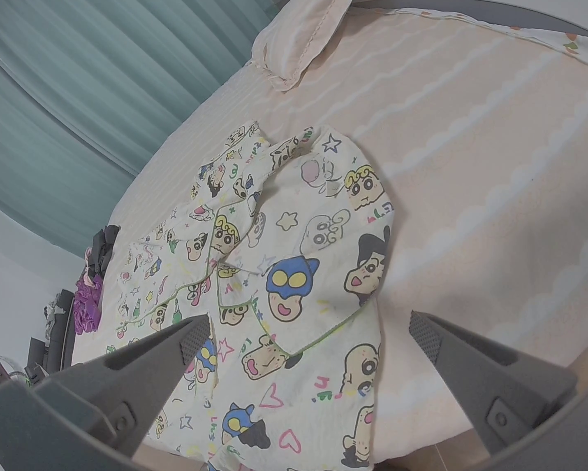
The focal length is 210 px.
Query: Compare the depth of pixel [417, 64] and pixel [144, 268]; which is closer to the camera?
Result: Pixel [417, 64]
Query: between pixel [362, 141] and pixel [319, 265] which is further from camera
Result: Pixel [362, 141]
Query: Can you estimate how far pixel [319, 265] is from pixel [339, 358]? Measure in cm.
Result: Approx. 6.5 cm
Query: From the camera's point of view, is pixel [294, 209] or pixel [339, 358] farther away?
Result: Pixel [294, 209]
